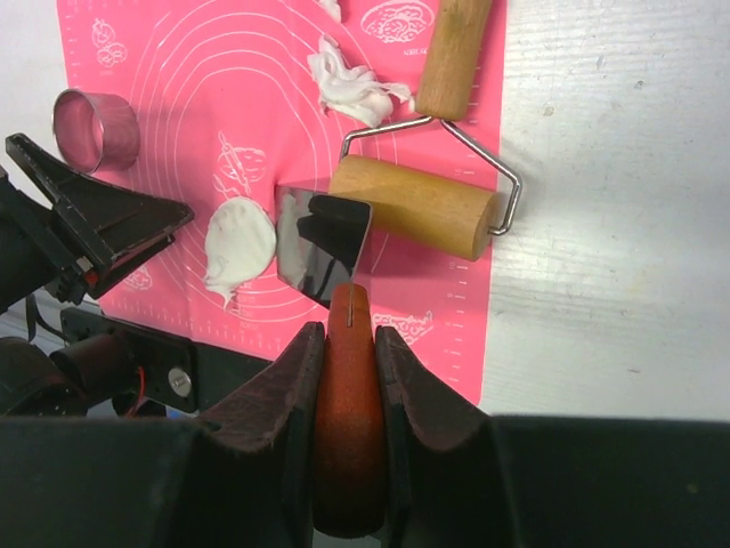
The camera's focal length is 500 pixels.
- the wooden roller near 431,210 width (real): 3.7 cm
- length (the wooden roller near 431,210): 9.3 cm
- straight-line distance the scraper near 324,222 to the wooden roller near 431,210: 6.2 cm
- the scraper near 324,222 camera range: 28.5 cm
